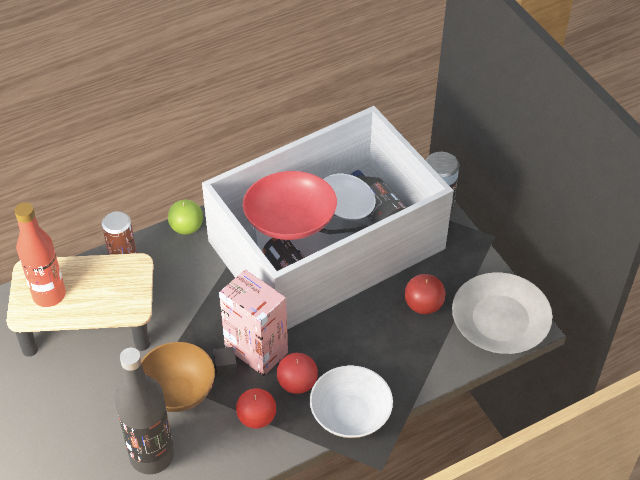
What is the depth value of the bowl seen at (180, 374)?

Approximately 2.06m.

please estimate depth for the can seen at (118, 233)

Around 2.10m.

Which object has the greater depth, the bottle seen at (143, 417) or the surface at (139, 266)?

I'd go with the surface at (139, 266).

